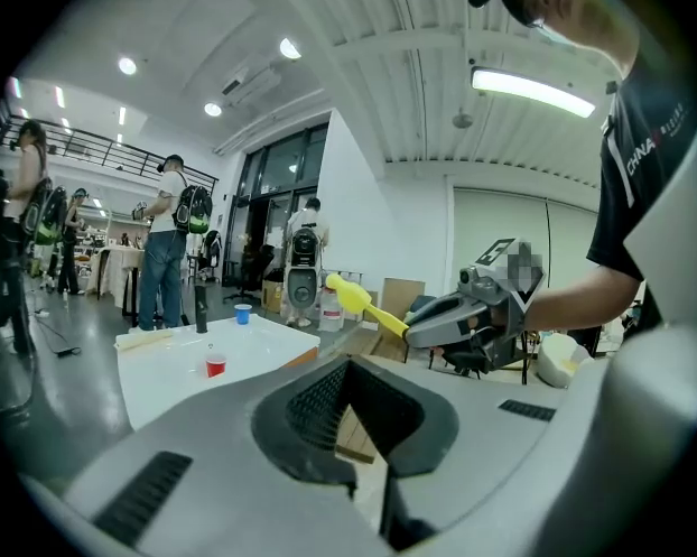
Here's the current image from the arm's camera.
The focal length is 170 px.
**Question:** Give the depth of the surface at (467, 340) relative to the camera. Use m. No need to be exact. Number only.
**Answer:** 0.2

**Question:** Distance of the surface at (351, 156) from the lens? Use m. No need to be exact. Number only.
**Answer:** 2.8

**Question:** quick q: the surface at (333, 129) under 7.1 metres from the cam?
**Answer:** yes

**Question:** In the actual world, the surface at (301, 188) is how far from the surface at (373, 302)? Use m. No need to be exact. Number only.
**Answer:** 3.0

**Question:** Does the camera see the surface at (373, 302) at a greater distance than the surface at (301, 188)?
**Answer:** no

**Question:** Tell me the distance from the camera to the surface at (371, 151). Use m. No need to be exact. Number only.
**Answer:** 2.0

**Question:** How far from the camera would you say the surface at (383, 122) is? Use m. No need to be exact. Number only.
**Answer:** 1.6

